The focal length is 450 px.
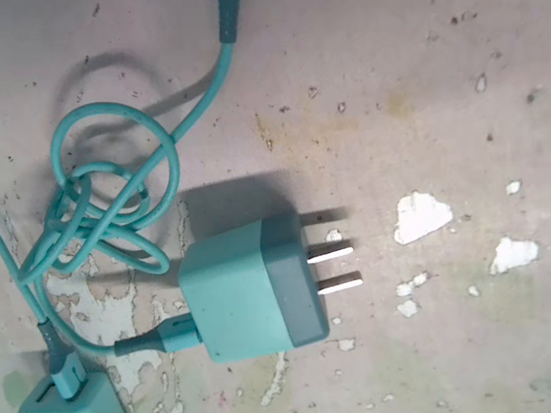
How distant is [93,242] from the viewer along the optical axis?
0.16 m

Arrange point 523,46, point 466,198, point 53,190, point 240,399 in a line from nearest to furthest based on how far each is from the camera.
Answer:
point 523,46, point 466,198, point 53,190, point 240,399

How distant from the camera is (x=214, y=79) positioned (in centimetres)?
14.5

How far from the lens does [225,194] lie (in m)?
0.17

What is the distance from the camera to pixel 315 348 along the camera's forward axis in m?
0.20

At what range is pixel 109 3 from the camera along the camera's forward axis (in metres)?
0.14

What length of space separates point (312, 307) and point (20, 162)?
0.13m

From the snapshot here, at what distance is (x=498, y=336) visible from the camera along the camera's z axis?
0.588 ft

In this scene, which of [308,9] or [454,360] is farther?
[454,360]

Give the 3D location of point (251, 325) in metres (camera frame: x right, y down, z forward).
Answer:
(-0.009, 0.039, 0.158)

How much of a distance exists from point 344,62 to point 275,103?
0.085 ft

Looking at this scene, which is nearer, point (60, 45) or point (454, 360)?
point (60, 45)

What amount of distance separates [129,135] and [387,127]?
0.09 m

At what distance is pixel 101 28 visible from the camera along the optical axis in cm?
14.8

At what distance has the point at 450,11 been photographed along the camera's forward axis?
13.2cm

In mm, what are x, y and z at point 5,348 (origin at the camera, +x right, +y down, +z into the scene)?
(-138, 67, 223)

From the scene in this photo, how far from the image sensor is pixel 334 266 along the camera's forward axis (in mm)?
176

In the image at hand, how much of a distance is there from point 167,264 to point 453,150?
0.11 meters

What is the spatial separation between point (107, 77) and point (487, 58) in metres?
0.13

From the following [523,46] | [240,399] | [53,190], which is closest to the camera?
[523,46]

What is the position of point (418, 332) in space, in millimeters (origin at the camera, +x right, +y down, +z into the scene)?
(56, 47, 184)

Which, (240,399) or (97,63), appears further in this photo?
(240,399)

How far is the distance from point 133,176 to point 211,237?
39 mm
